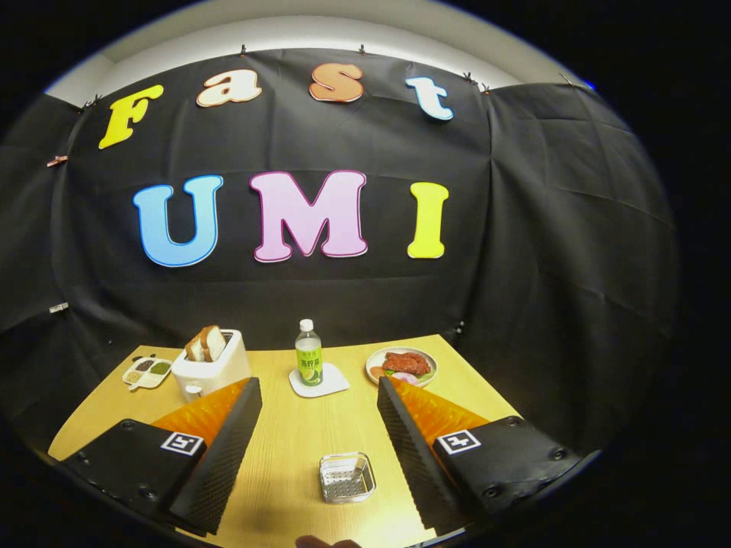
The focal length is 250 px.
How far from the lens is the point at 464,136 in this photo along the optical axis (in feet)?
2.69

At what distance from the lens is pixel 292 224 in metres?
0.72

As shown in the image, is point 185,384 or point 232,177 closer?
point 185,384

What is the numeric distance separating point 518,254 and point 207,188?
1100 millimetres

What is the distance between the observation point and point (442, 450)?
6.4cm

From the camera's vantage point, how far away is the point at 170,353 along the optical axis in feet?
2.13

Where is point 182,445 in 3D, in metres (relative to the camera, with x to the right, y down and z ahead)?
(-0.060, 0.070, 0.048)

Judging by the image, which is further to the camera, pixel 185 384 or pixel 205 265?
pixel 205 265

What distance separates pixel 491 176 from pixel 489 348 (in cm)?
79.9

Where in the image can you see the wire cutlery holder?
(347, 477)

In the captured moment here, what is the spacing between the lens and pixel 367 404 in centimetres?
51.1

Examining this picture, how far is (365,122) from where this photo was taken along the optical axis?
712 mm

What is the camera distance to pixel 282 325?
2.613 feet

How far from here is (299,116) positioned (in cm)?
64.8

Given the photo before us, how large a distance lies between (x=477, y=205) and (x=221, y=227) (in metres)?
0.93

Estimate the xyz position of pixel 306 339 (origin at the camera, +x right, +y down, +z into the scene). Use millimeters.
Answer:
(-131, 172, 538)

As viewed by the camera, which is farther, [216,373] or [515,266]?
[515,266]

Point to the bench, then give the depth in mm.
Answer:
(287, 457), 330 mm

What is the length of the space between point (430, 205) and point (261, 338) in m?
0.80
